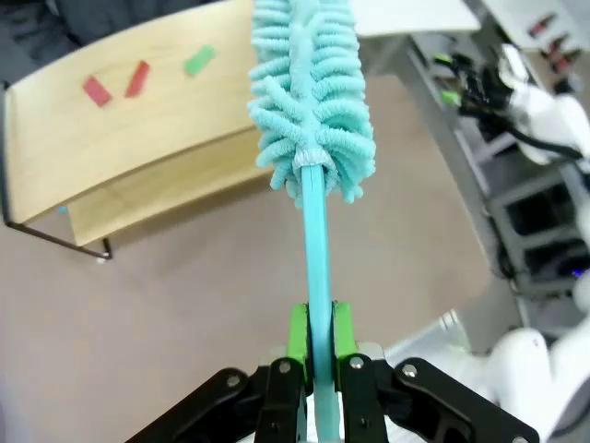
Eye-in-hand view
Which is farther out, pixel column 467, row 84 or the teal duster at column 312, row 83?
pixel column 467, row 84
Please tell me the depth of pixel column 442, row 268 as seen from the camera. I need it in inches. Number only.
29.0
What's the camera's distance to pixel column 494, row 311? I need it in inches. Number only.
74.8
